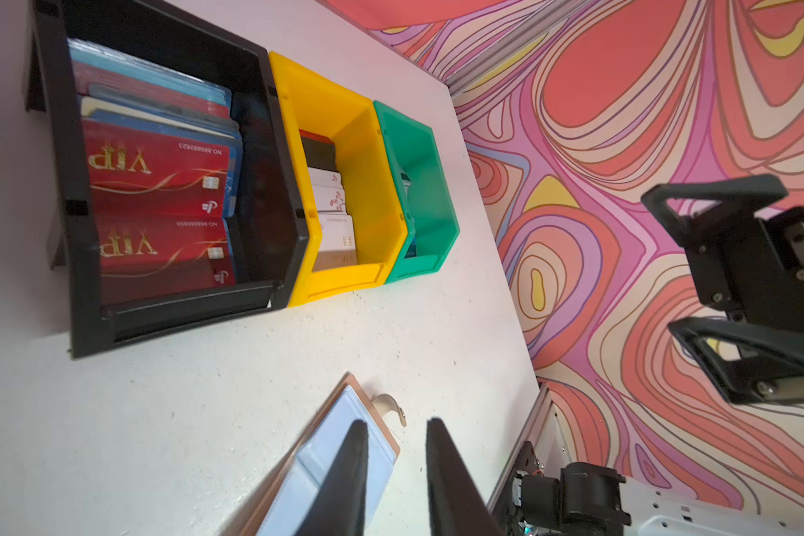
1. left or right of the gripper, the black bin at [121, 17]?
left
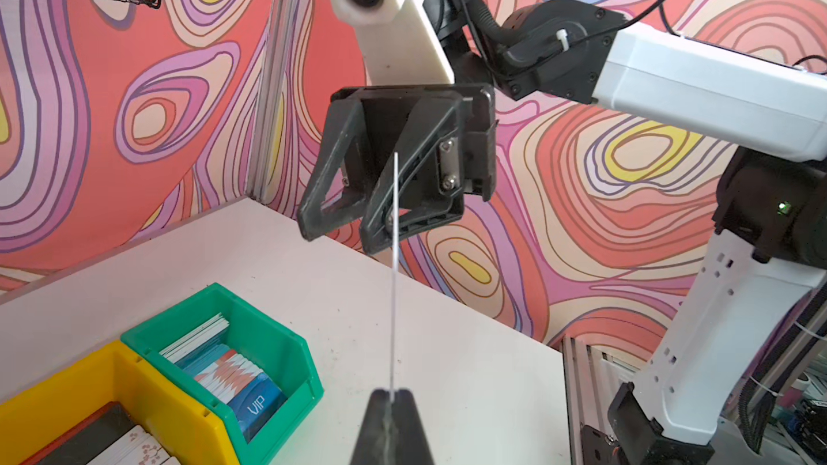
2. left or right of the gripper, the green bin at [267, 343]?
left
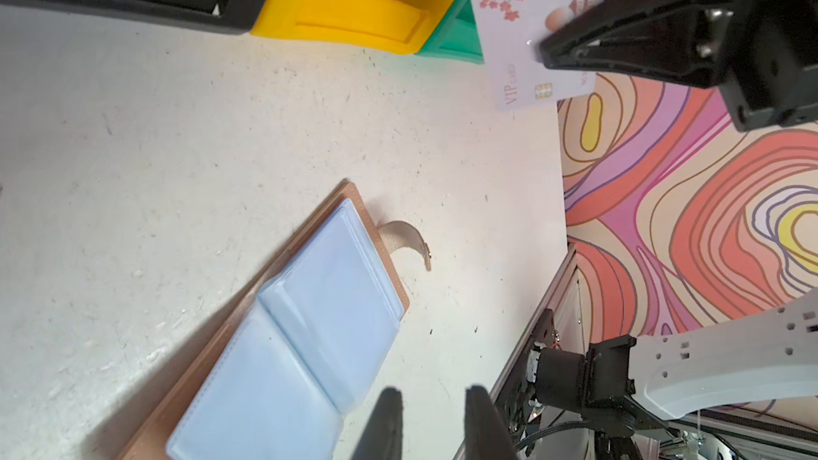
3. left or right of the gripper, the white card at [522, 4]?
right
